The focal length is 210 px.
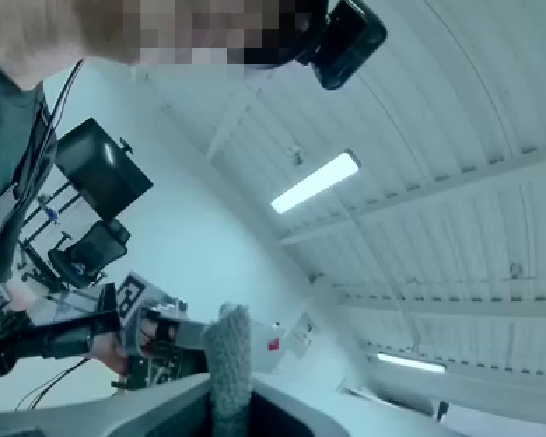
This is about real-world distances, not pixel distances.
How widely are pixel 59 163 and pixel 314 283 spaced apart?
4258mm

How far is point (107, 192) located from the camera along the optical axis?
6.909 ft

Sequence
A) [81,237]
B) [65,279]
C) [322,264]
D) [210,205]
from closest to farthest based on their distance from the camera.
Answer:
[65,279] < [81,237] < [210,205] < [322,264]

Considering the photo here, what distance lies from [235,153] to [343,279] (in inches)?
103.42

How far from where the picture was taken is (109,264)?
206.6 cm

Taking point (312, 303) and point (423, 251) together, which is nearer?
point (423, 251)

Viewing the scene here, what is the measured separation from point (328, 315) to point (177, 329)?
3978mm

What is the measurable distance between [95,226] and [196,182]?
59.98 inches

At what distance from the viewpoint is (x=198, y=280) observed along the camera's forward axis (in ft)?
8.605

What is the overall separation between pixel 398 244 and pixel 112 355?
2768mm

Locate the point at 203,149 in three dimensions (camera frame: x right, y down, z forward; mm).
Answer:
(-1067, -1138, 3270)

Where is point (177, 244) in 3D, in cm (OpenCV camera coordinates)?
(-127.3, 31.6, 261.2)

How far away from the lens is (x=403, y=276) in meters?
2.573

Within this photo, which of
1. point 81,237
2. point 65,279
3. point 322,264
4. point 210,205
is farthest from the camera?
point 322,264

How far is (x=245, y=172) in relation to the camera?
3.185 m

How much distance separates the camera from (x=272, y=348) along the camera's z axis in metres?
2.371

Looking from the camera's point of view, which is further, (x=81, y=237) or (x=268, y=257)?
(x=268, y=257)

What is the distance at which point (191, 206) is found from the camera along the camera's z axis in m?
2.875

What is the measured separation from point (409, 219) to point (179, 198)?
282.4 cm

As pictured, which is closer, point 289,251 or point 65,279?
point 65,279

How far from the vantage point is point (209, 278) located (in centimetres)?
272.2

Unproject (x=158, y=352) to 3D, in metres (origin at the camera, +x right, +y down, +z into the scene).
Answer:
(-0.129, 0.151, 0.187)

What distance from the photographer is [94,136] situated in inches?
84.47
